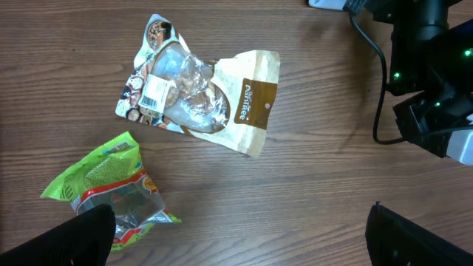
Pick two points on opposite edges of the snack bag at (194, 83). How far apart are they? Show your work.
Actual size ≈ 21.5 cm
Opposite edges: (133, 64), (271, 107)
Size in the image = √((271 - 133)² + (107 - 64)²) = 145 px
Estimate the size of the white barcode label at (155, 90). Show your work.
Actual size ≈ 4.6 cm
Opposite edges: (150, 108), (160, 78)
Size in the image = √((160 - 150)² + (108 - 78)²) = 32 px
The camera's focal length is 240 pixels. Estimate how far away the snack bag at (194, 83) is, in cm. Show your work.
Distance from the camera = focal length · actual size / size in the image = 240 · 21.5 / 145 = 35.6 cm
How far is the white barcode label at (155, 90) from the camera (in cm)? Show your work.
Distance from the camera = focal length · actual size / size in the image = 240 · 4.6 / 32 = 34.5 cm
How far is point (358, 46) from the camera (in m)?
0.43
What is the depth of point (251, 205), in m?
0.39
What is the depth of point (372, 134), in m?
0.42
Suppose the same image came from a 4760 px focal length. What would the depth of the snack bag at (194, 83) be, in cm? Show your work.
Distance from the camera = focal length · actual size / size in the image = 4760 · 21.5 / 145 = 705.8 cm
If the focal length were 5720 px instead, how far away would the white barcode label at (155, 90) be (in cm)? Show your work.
Distance from the camera = focal length · actual size / size in the image = 5720 · 4.6 / 32 = 822.2 cm
